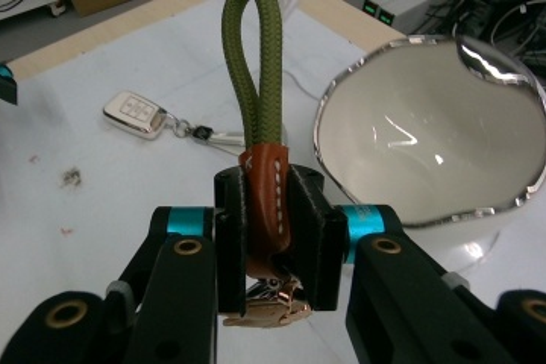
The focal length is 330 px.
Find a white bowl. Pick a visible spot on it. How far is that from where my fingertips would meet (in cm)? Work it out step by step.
Where the fingertips would meet: at (257, 200), depth ≈ 11.2 cm
White bowl: at (434, 122), depth ≈ 23.7 cm
Ahead = object depth - fingertip depth = 23.7 - 11.2 = 12.5 cm
Right of the fingertips ≈ 13.8 cm
Down from the fingertips ≈ -5.0 cm
Distance = √(ahead² + right² + down²) = √(12.5² + 13.8² + (-5.0)²) = 19.3 cm
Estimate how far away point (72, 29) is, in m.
1.53
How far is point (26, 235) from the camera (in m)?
0.28
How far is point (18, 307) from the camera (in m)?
0.24
